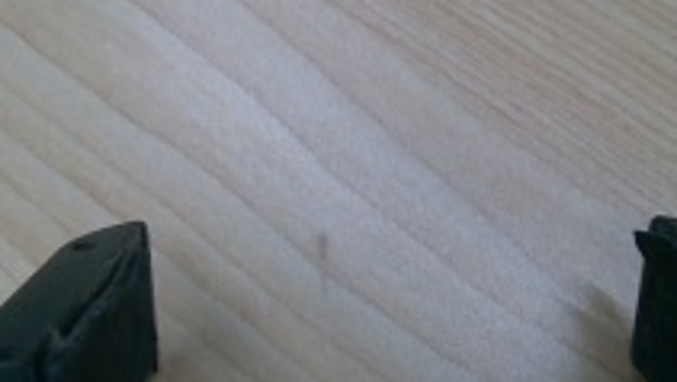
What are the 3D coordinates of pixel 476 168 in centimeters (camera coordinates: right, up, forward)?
(2.4, 0.4, 12.1)

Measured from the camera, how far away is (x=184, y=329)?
0.354 feet

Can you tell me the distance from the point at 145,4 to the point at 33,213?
4.7 cm

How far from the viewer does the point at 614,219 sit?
0.116 meters

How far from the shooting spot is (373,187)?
0.390 ft

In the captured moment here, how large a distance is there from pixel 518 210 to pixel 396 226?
0.021 meters

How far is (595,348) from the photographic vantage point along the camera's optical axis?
0.106 metres

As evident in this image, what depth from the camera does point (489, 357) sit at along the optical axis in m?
0.106

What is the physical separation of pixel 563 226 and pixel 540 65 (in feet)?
0.107

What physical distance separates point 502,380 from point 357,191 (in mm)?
38

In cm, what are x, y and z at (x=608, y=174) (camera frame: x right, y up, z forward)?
(4.6, 0.3, 12.0)

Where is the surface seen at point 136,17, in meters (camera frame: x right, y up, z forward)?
(-0.039, 0.034, 0.136)

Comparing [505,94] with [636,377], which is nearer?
[636,377]

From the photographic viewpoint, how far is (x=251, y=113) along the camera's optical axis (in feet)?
0.413

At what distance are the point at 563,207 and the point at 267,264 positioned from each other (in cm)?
5.0

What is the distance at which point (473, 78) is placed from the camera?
12.9 cm

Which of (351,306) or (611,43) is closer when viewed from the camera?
(351,306)

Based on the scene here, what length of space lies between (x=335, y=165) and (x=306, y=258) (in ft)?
0.059

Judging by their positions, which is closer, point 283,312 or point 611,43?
point 283,312

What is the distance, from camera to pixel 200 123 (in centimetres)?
12.5

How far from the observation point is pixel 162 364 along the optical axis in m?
0.106
